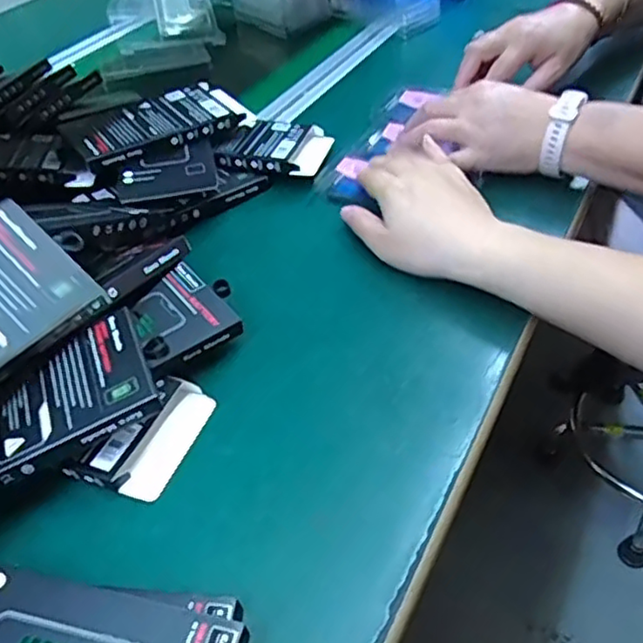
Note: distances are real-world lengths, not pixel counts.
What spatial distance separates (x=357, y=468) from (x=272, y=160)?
11.97 inches

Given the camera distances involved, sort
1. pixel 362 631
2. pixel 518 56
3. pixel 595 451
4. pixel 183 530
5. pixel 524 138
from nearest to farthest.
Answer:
pixel 362 631
pixel 183 530
pixel 524 138
pixel 518 56
pixel 595 451

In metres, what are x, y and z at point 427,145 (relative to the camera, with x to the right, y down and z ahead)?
(0.085, -0.142, 0.527)

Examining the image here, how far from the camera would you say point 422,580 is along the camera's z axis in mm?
316

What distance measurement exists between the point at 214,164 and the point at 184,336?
0.198 m

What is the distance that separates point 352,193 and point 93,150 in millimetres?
211

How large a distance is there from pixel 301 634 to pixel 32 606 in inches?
4.67

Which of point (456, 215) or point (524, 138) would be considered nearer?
point (456, 215)

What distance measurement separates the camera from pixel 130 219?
46.9 centimetres

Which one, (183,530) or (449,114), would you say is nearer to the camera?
(183,530)

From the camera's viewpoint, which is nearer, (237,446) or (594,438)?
(237,446)

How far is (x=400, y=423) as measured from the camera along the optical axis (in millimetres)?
378

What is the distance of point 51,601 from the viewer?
28.9 centimetres

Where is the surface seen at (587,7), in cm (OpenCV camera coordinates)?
(25.7, -30.3, 63.1)

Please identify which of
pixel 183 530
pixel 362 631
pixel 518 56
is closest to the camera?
pixel 362 631

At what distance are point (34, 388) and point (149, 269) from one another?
0.110 metres

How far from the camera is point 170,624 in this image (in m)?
0.277

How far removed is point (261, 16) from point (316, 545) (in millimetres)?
749

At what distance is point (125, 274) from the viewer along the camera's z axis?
1.384 ft

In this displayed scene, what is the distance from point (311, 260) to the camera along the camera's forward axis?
517 millimetres

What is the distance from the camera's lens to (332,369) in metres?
0.415

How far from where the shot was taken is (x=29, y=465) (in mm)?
333

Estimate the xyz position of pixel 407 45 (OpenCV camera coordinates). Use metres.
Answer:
(0.105, -0.336, 0.799)
